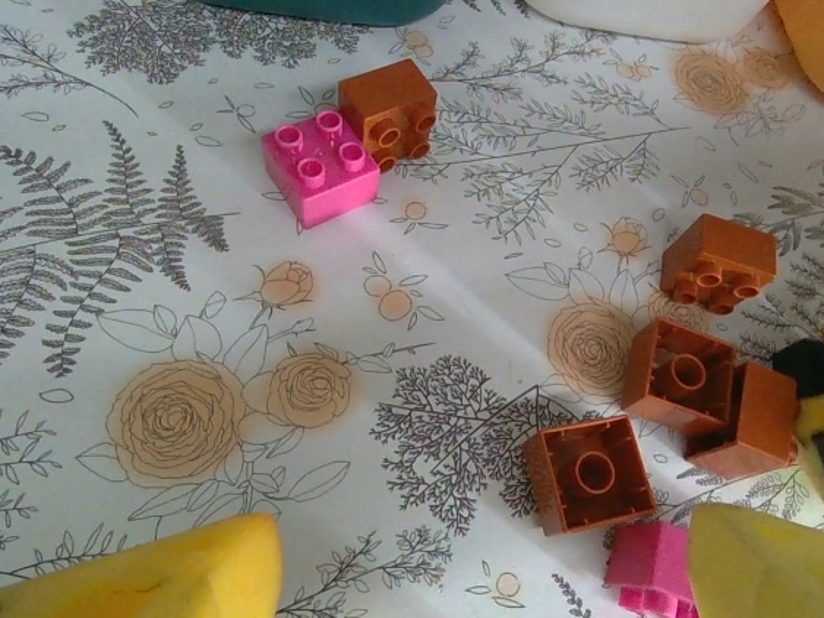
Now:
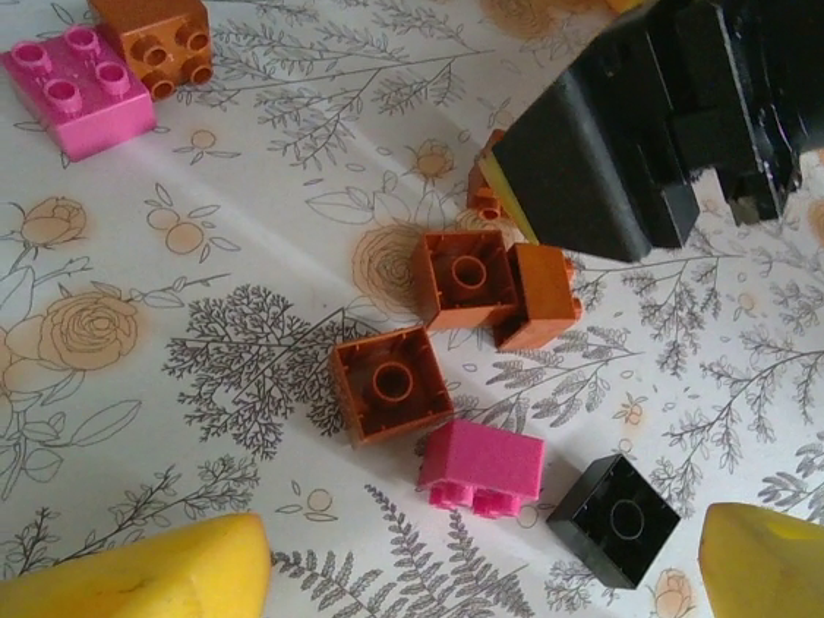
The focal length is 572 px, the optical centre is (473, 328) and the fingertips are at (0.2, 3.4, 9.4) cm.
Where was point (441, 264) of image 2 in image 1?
[662, 354]
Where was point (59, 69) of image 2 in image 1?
[309, 148]
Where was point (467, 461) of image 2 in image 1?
[673, 571]
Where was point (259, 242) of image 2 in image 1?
[461, 313]
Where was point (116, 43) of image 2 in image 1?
[357, 124]
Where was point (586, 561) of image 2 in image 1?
out of view
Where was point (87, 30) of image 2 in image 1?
[333, 113]
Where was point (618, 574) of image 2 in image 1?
out of view
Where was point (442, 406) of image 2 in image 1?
[644, 504]
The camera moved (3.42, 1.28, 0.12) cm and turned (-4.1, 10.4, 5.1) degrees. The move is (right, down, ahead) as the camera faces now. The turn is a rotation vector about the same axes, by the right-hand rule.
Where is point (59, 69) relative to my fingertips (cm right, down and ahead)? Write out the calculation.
In image 1: (309, 148)
Lens distortion: small
Corrected for the turn = (309, 148) rotated by (4.1, -10.4, -5.1) degrees = (163, 108)
Shift in x = 163 - 59 = 104 px
Pixels from centre = 163 - 473 = -310 px
Depth = (focal length * move right - pixels from centre * move ahead) / shift = (572 * 3.42 - (-310) * 0.12) / 104 = (1956.24 - (-37.2)) / 104 = 1993.44 / 104 = 19.2 cm
Right of the camera: about -14.1 cm
Down from the camera: about -8.8 cm
Offset = (right, down, depth) - fingertips = (-14.1, -8.8, 19.2) - (0.2, 3.4, 9.4) = (-14.3, -12.2, 9.8) cm
Would the fingertips close on that exact spot? no
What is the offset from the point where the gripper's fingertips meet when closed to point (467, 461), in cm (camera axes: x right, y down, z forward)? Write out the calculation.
In image 1: (673, 571)
Lens distortion: small
Corrected for the turn = (673, 571) rotated by (4.1, -10.4, -5.1) degrees = (576, 501)
Shift in x = 576 - 467 = 109 px
Pixels from centre = 576 - 473 = 103 px
Depth = (focal length * move right - pixels from centre * move ahead) / shift = (572 * 3.42 - 103 * 0.12) / 109 = (1956.24 - 12.36) / 109 = 1943.88 / 109 = 17.8 cm
Right of the camera = (x - centre x) * depth / focal length = (467 - 473) * 17.8 / 572 = -0.2 cm
Down from the camera = (y - centre y) * depth / focal length = (461 - 328) * 17.8 / 572 = 4.1 cm
Offset = (right, down, depth) - fingertips = (-0.2, 4.1, 17.8) - (0.2, 3.4, 9.4) = (-0.4, 0.7, 8.4) cm
Would the fingertips close on that exact spot? no
